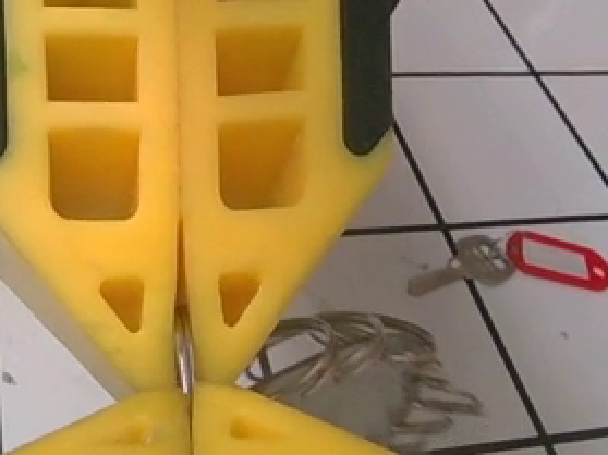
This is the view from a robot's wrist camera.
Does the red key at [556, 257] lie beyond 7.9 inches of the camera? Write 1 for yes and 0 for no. 1
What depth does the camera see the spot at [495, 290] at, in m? Around 0.387 metres
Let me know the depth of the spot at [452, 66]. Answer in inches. Around 18.9 inches
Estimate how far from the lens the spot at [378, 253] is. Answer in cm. Around 38.2 centimetres
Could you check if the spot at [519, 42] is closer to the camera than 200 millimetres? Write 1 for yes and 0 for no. 0
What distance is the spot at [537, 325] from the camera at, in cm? Around 38.1 centimetres
